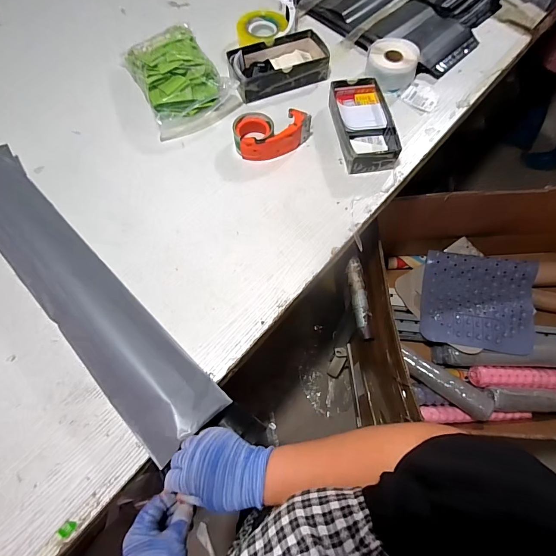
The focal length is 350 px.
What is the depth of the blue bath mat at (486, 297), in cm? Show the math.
Endpoints: (419, 309), (534, 309)
True size ≈ 38.0 cm
Size in the image = 534 - 419 = 115 px
Depth = focal length · true size / size in the image = 350 · 38.0 / 115 = 115.7 cm
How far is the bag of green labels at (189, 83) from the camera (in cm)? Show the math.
Endpoints: (161, 32), (207, 127)
True size ≈ 23.6 cm
Size in the image = √((207 - 161)² + (127 - 32)²) = 106 px
Depth = focal length · true size / size in the image = 350 · 23.6 / 106 = 77.9 cm
